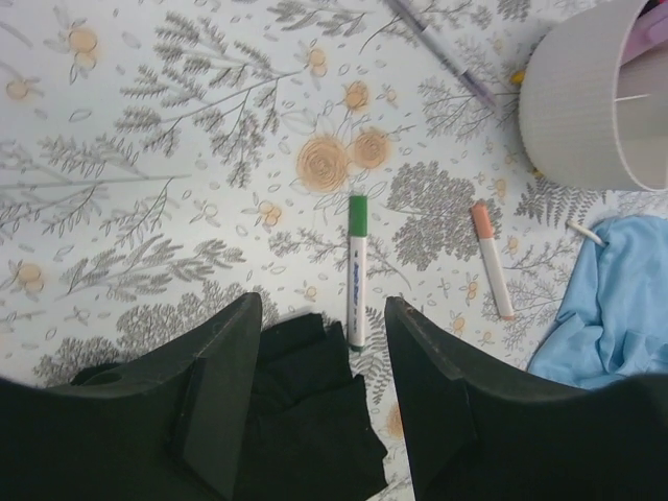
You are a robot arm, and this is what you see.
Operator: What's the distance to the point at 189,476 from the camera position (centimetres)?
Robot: 7.8 centimetres.
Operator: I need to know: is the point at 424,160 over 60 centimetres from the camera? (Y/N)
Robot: N
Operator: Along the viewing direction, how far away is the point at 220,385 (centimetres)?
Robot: 9.8 centimetres from the camera.
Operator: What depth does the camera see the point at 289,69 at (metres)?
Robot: Around 0.269 metres.
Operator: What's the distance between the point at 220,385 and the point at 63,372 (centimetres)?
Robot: roughly 20.0 centimetres
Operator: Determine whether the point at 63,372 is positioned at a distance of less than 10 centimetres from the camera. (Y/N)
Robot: N
